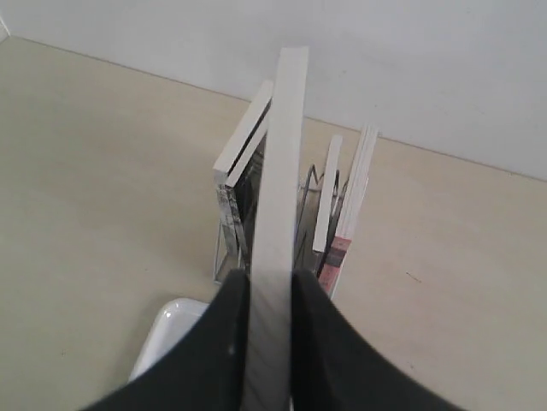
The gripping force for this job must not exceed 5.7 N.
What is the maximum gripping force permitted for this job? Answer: 5.7 N
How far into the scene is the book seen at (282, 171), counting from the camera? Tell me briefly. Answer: Close to 124 millimetres.
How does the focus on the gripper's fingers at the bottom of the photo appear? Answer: Blurred and out of focus
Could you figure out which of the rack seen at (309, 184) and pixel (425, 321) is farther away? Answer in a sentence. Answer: The rack seen at (309, 184), it's more distant.
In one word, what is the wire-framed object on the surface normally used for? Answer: Storage
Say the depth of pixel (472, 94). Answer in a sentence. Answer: It's about 599 millimetres away.
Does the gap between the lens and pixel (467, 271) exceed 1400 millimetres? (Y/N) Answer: N
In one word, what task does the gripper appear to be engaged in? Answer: Shelving
